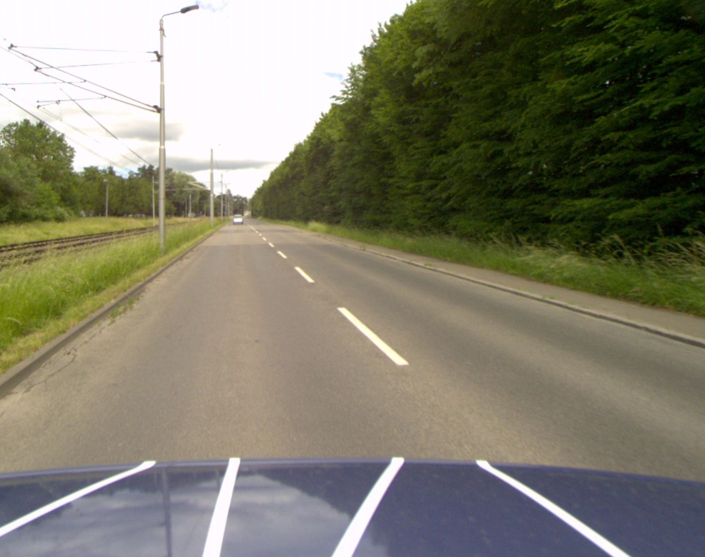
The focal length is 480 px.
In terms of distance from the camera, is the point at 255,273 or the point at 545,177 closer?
the point at 255,273

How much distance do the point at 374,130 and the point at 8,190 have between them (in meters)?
36.6

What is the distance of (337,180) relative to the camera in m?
47.0

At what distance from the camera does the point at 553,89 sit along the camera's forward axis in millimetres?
13814

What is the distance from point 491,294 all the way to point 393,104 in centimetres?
1570

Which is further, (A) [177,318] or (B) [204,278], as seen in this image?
(B) [204,278]

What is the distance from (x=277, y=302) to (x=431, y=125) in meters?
15.0

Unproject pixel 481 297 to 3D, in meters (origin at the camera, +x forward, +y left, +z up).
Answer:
(10.91, -2.46, -0.32)

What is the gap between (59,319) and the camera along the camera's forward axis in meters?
6.51

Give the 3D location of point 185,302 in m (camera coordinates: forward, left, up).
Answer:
(9.01, 3.25, -0.50)

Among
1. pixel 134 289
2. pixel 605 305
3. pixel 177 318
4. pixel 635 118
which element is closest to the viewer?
pixel 177 318

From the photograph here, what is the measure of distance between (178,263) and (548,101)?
11643 millimetres

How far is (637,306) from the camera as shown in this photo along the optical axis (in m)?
10.1

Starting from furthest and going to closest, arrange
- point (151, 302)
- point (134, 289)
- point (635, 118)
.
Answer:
point (635, 118)
point (134, 289)
point (151, 302)

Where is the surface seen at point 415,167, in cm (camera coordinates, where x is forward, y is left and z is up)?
(2353, -271, 521)

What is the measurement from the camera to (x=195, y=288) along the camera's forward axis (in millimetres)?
10641

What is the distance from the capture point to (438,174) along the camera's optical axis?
22464 millimetres

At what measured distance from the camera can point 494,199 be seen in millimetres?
20348

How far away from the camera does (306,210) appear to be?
6552 centimetres

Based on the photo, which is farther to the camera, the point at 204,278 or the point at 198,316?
the point at 204,278

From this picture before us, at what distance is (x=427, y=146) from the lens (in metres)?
22.2

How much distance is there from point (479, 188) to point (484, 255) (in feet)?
12.2

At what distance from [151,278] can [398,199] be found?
19.8m
